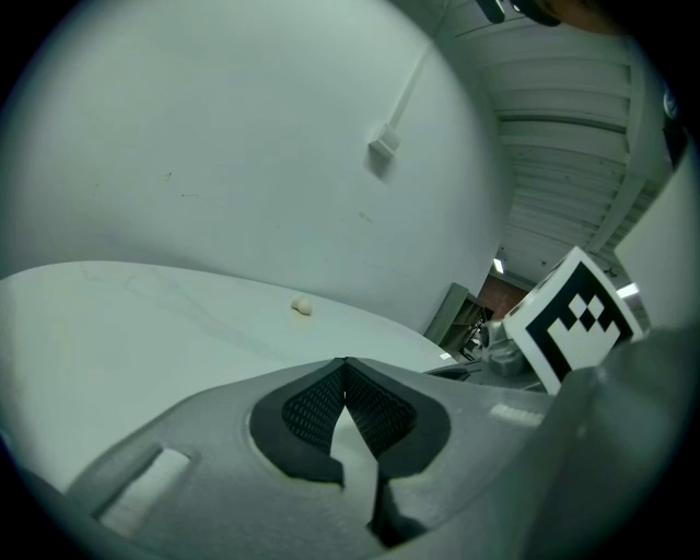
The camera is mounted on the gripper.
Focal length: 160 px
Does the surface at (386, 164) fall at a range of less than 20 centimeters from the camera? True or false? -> false
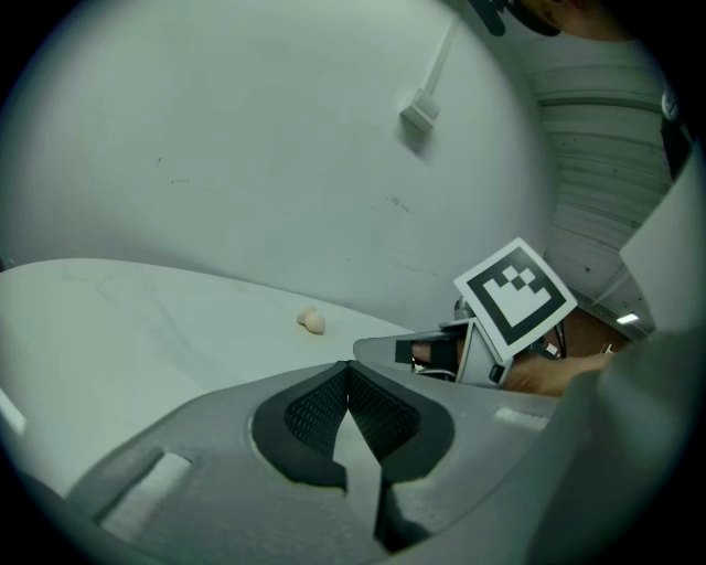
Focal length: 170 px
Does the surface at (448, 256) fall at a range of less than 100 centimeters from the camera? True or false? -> true
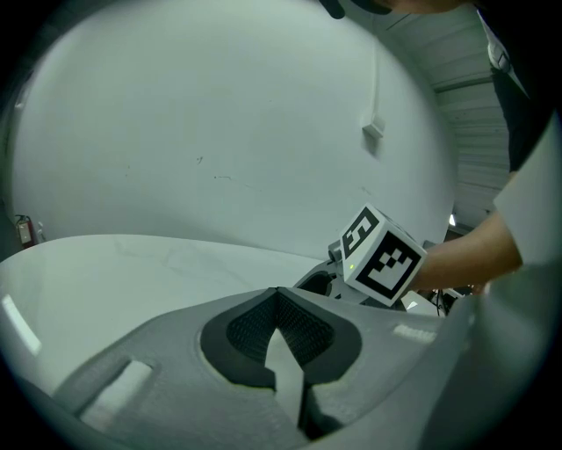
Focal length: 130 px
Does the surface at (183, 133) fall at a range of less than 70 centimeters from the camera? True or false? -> true
